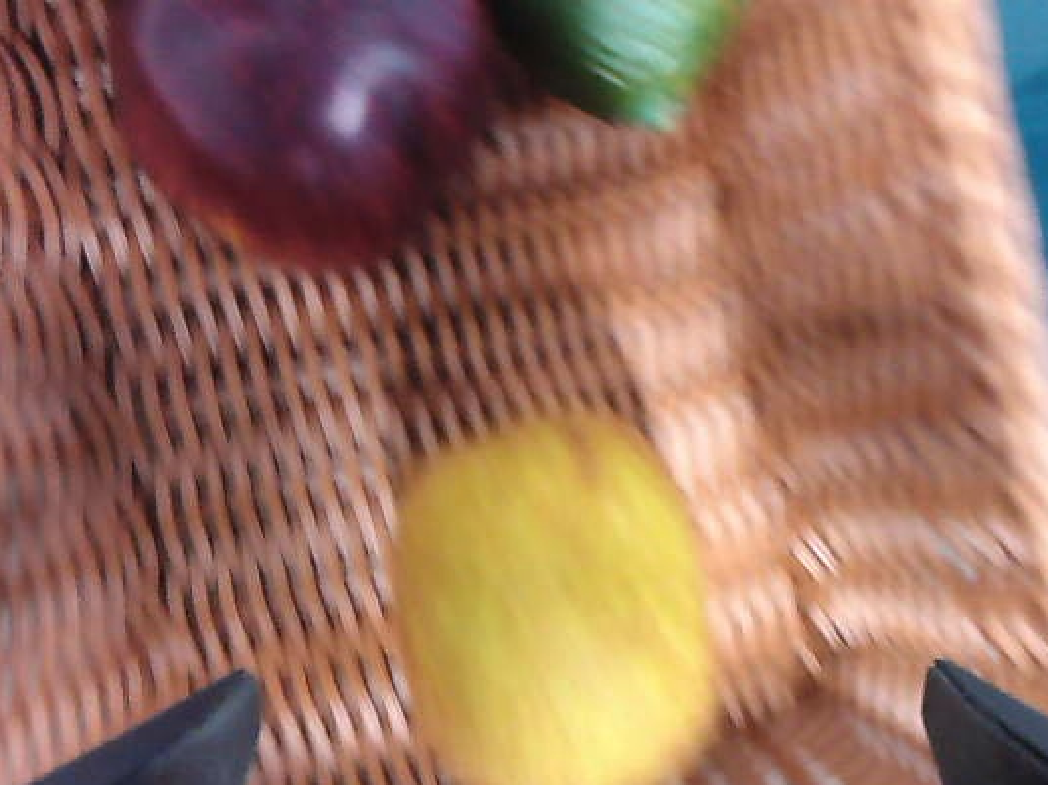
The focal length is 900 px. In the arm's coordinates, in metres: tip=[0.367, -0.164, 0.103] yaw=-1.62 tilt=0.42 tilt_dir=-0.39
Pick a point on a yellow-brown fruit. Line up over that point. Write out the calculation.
Yellow-brown fruit: at (552, 615)
Where the gripper would land: (582, 663)
Error right in the picture ≈ -0.005 m
Error up in the picture ≈ 0.008 m
Picture right, in the arm's axes = (cos(yaw), sin(yaw)) = (cos(-1.62), sin(-1.62)) = (-0.049, -0.999)
Picture up, in the arm's axes = (-sin(yaw), cos(yaw)) = (0.999, -0.049)
Move = error right × picture right + error up × picture up = -0.005 × (-0.049, -0.999) + 0.008 × (0.999, -0.049) = (0.008, 0.005) m
Target = tip + move = (0.367, -0.164) + (0.008, 0.005) = (0.375, -0.159) m
Length of the move = √(0.008² + 0.005²) = 0.009 m
Lined up before the move (within 0.02 m)? 0.009 < 0.02, so yes
